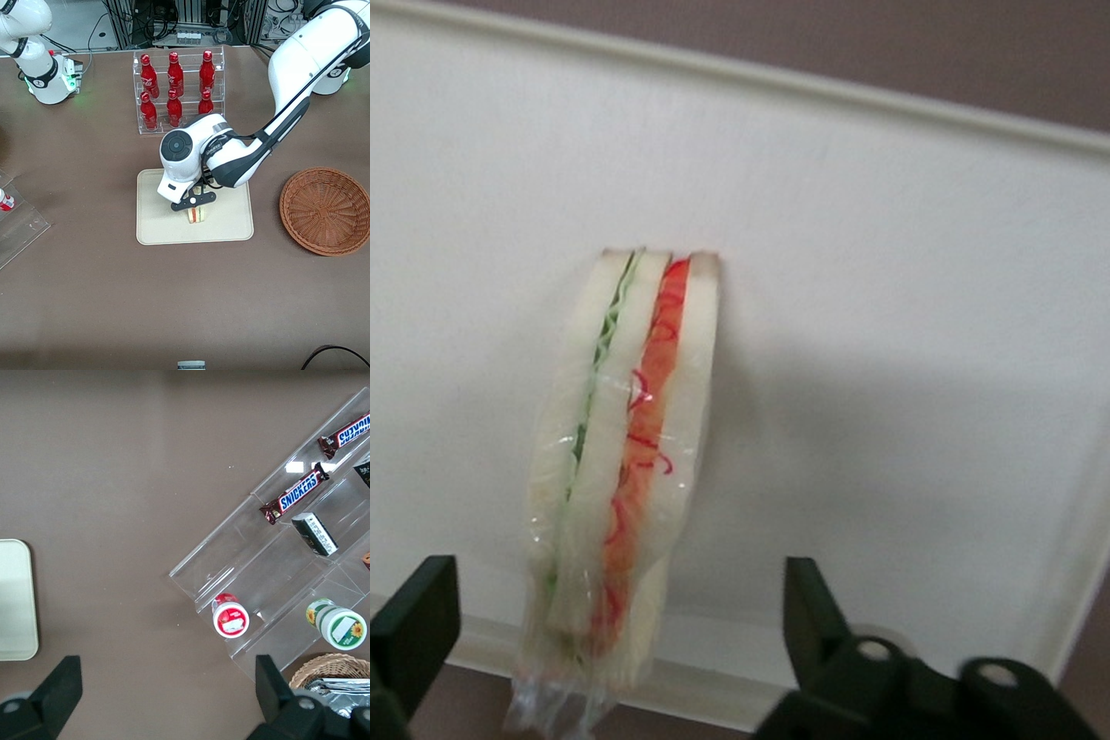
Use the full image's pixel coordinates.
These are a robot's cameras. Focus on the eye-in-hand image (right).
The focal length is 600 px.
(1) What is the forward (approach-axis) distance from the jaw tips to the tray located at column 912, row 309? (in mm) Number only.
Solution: 74
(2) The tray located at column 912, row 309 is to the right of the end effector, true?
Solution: yes
